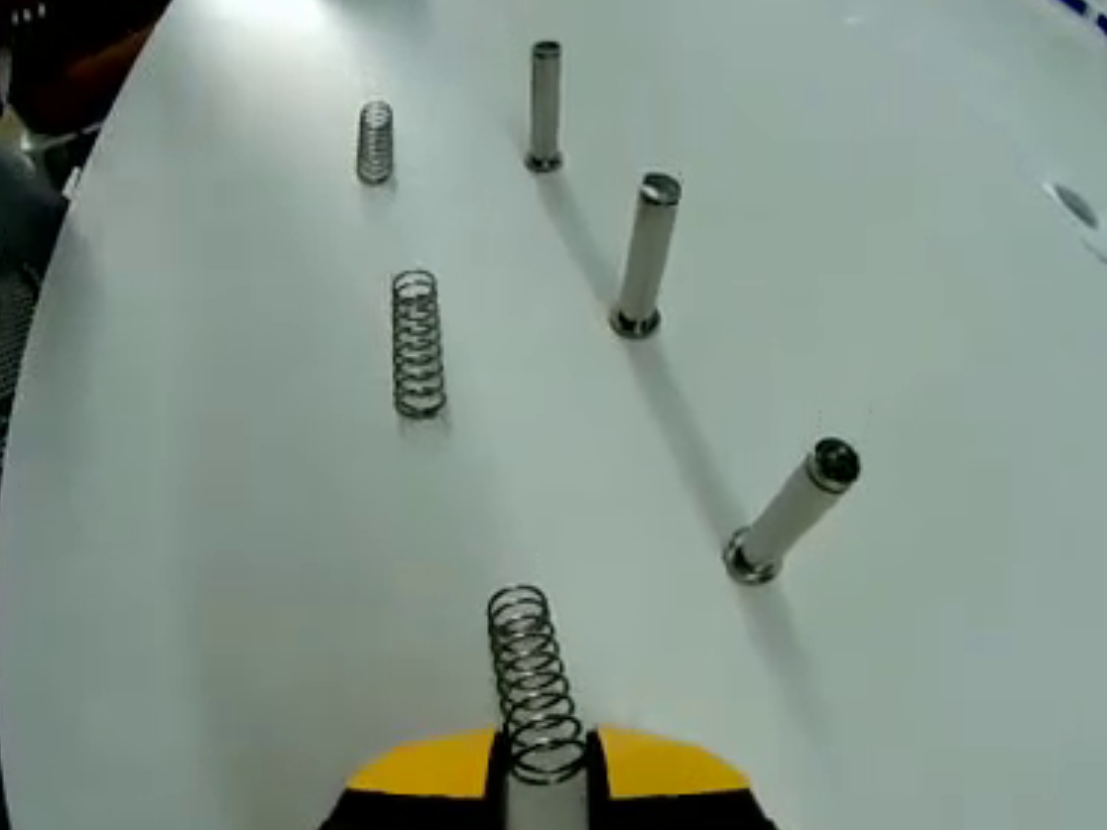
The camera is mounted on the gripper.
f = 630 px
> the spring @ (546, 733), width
0.7 in.
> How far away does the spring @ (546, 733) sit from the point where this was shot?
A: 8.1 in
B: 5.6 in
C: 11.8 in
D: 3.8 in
B
